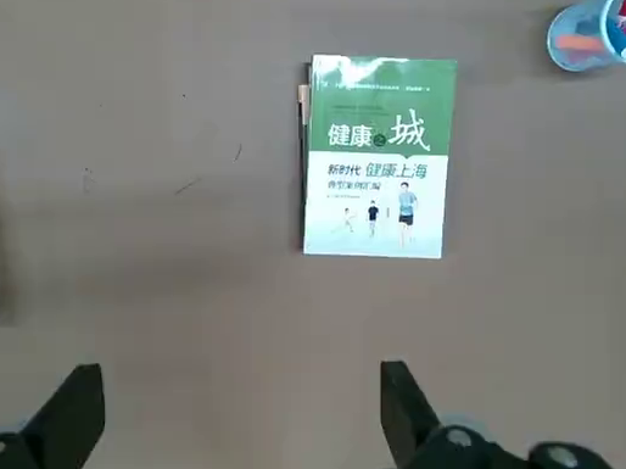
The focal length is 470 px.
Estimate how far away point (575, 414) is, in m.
0.669
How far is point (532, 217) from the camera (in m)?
0.628
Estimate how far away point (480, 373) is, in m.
0.655
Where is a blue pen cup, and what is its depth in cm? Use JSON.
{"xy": [582, 21], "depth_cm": 54.7}
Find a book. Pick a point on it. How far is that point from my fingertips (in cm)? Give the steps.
Where the fingertips would meet: pixel (246, 364), depth ~ 15.6 cm
Book: pixel (380, 124), depth ~ 56.3 cm
Forward = object depth - fingertip depth = 56.3 - 15.6 = 40.7 cm
Right of the fingertips ~ 13.8 cm
Down from the fingertips ~ -14.4 cm
Straight-line distance = sqrt(forward**2 + right**2 + down**2) = sqrt(40.7**2 + 13.8**2 + (-14.4)**2) = 45.3 cm
